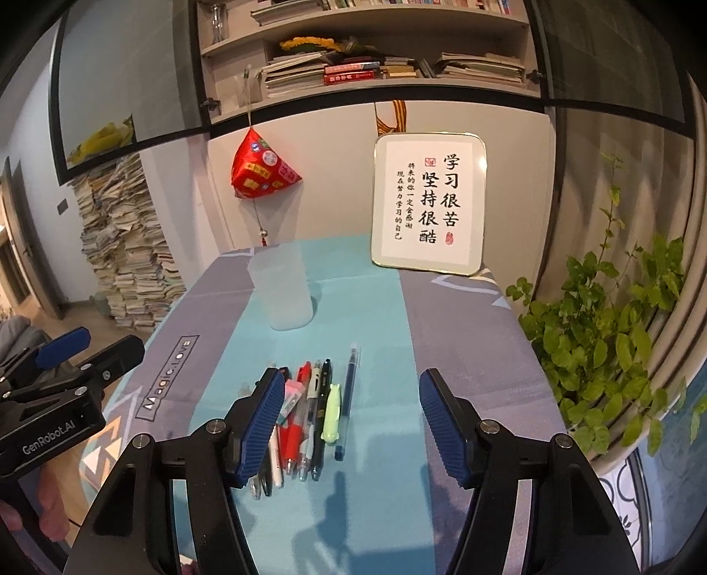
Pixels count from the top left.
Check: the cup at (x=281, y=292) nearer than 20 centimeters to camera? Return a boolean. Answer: false
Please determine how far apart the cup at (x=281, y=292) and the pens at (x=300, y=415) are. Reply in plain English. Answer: Close to 15.4 centimeters.
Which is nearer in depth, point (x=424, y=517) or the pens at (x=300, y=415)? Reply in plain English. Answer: It's point (x=424, y=517).
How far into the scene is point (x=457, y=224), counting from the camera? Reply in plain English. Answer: Somewhere near 40.4 centimeters.
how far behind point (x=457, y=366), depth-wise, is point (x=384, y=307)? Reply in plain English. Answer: I'd say 10.3 centimeters.
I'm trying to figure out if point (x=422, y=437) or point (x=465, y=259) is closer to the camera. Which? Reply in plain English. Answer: Point (x=422, y=437) is the nearer one.
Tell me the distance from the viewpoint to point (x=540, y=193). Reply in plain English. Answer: Approximately 64.1 centimeters.
